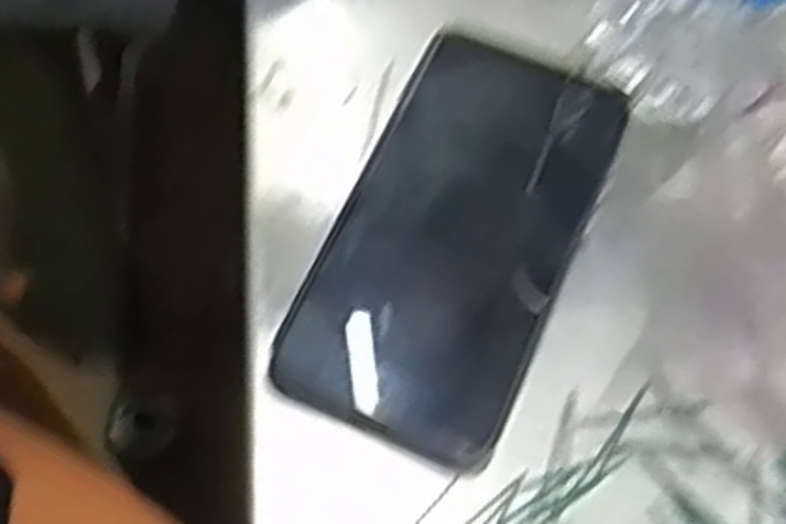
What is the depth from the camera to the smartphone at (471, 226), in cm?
38.8
